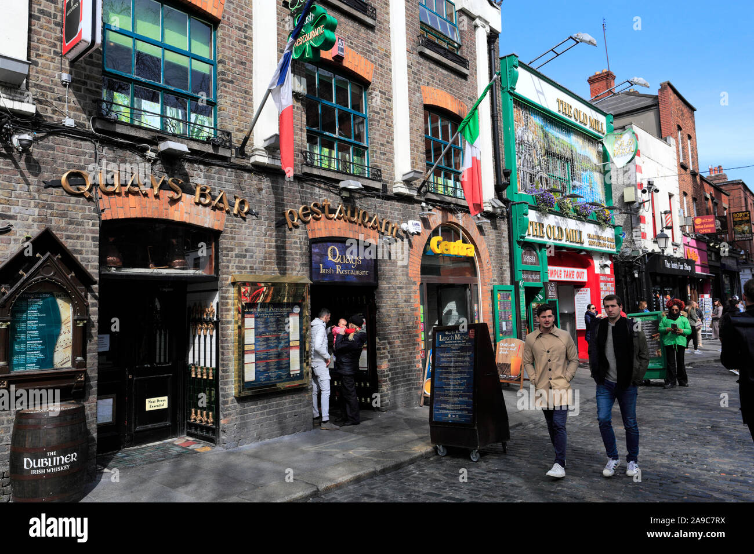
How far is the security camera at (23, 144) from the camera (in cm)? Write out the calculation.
Opposite edges: (11, 142), (33, 142)
Real span ≈ 23.9 cm
Span in pixels = 33 − 11 = 22 px
Focal length ≈ 500 px
Distance = focal length × real span / span in pixels = 500 × 23.9 / 22 = 543.2 cm
